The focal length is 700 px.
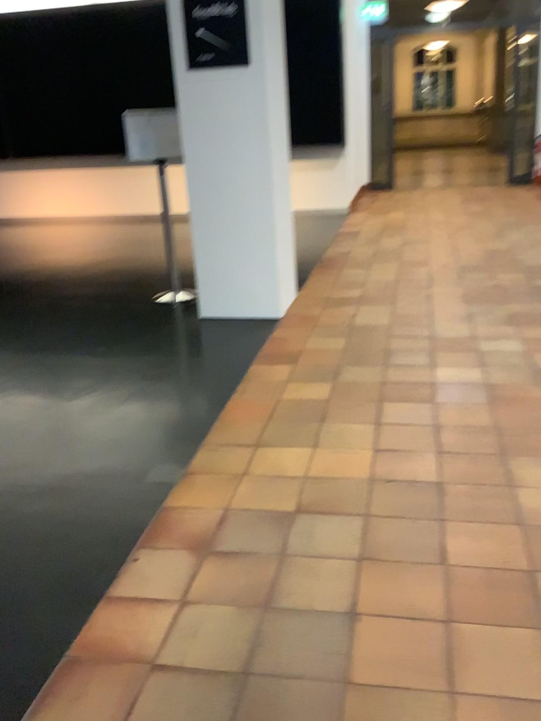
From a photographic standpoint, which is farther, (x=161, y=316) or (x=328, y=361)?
(x=161, y=316)

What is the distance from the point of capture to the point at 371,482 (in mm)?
2543

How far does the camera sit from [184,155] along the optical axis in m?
4.50

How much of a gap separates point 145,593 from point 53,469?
37.3 inches

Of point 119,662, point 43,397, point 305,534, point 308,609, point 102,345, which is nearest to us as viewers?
point 119,662

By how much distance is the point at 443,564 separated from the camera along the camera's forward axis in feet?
6.74

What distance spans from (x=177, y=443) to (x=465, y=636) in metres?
1.53

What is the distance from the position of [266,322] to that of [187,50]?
68.5 inches

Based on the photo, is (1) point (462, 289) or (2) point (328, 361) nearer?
(2) point (328, 361)

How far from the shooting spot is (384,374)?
351 cm

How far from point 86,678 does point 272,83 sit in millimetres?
3552

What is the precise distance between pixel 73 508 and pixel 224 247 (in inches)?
100

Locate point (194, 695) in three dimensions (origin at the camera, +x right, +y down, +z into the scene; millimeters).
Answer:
(-181, 799, 1670)

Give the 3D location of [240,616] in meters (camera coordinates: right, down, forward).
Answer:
(-0.08, 0.70, 1.91)

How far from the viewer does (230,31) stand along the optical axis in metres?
4.17

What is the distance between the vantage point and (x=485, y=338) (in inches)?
153

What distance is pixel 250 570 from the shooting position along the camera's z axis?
6.90ft

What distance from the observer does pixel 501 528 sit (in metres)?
2.20

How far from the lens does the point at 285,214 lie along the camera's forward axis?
15.2ft

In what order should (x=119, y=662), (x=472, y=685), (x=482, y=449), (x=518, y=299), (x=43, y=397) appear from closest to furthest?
(x=472, y=685) → (x=119, y=662) → (x=482, y=449) → (x=43, y=397) → (x=518, y=299)

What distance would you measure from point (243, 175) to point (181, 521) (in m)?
2.71

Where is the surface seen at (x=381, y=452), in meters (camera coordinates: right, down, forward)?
(0.44, 0.37, 2.74)
